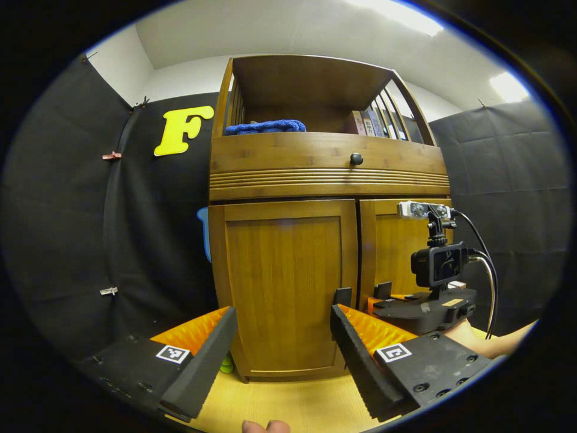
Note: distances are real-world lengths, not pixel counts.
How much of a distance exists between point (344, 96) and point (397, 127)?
29.4cm

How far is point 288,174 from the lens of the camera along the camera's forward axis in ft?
1.149

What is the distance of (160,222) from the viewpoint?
27.90 inches

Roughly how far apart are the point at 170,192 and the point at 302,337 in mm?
788

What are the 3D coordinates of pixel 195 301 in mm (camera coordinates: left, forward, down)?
(430, 734, 447)

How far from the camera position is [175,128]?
0.734 metres

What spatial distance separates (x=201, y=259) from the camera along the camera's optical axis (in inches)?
29.24

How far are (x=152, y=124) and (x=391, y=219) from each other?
3.691 ft

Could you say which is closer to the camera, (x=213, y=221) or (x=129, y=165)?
(x=213, y=221)

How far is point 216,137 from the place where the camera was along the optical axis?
1.157 ft

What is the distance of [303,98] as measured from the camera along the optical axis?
69.4 cm

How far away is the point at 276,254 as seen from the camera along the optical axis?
0.351m

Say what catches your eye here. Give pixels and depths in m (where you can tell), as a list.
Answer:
- blue cloth (265, 127): 0.404 m
- wooden shoe cabinet (282, 270): 0.351 m
- forearm (499, 344)
- dark knob (356, 159): 0.343 m

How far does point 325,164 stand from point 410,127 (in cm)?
122.4

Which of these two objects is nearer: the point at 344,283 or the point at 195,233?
the point at 344,283

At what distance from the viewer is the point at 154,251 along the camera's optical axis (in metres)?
0.696

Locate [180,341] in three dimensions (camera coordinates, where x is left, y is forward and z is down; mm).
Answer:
(64, 77, 84)

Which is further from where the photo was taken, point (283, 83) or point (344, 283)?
point (283, 83)
